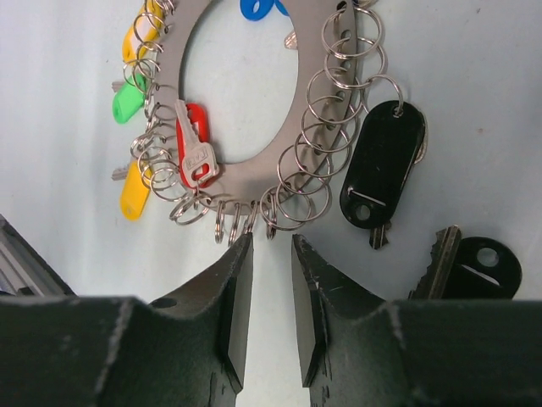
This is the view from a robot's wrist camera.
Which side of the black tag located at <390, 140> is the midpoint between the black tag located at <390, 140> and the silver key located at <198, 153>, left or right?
Left.

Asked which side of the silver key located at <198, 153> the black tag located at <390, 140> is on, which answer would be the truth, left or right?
Right.

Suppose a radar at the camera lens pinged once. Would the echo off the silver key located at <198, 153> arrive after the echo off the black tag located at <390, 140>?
Yes.

